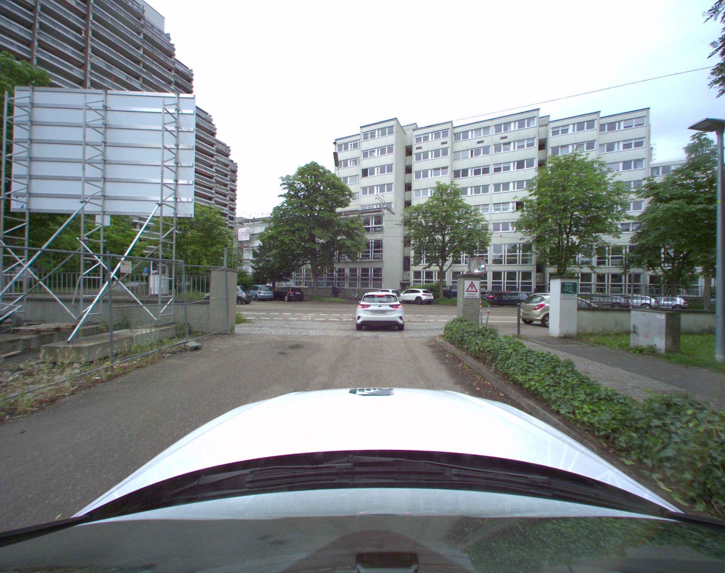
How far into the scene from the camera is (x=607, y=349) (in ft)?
21.9

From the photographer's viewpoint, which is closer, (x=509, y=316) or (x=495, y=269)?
(x=509, y=316)

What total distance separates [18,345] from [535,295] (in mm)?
16806

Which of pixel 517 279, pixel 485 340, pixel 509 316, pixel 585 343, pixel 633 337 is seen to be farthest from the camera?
pixel 517 279

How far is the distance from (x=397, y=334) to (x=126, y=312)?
27.0 feet

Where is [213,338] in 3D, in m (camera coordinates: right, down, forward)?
(-4.14, 1.43, 7.27)

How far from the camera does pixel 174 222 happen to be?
7.72m

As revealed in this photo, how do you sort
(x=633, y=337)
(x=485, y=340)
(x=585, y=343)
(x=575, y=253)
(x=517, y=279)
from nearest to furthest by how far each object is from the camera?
(x=485, y=340), (x=633, y=337), (x=585, y=343), (x=575, y=253), (x=517, y=279)

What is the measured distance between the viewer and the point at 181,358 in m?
5.57

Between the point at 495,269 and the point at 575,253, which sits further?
the point at 495,269

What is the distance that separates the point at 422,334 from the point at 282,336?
14.8 ft

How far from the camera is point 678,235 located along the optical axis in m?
13.1

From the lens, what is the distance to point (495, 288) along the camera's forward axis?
3791cm

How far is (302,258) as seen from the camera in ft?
106

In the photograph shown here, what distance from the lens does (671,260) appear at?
30728 millimetres

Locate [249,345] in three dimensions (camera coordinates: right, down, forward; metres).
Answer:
(-2.96, 1.50, 6.78)

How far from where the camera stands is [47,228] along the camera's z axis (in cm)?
1226

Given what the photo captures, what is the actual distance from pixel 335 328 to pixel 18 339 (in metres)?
7.67

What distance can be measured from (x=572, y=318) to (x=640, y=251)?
33634 millimetres

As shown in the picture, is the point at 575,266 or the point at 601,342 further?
the point at 575,266

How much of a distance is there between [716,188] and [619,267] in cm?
4148

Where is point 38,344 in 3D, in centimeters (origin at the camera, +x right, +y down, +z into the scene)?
(-710, 128, 586)

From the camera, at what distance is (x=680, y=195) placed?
1344 cm
